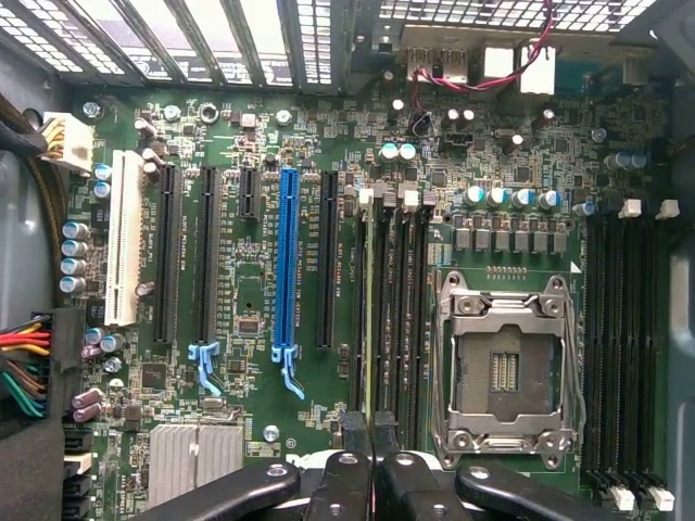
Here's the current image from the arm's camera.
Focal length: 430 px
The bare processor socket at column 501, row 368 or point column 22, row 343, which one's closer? Point column 22, row 343
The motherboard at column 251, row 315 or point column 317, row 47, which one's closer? Point column 317, row 47
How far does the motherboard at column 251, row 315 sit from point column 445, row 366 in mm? 105 mm
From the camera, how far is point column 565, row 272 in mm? 231 mm
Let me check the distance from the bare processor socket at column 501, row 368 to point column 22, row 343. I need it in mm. 228 mm
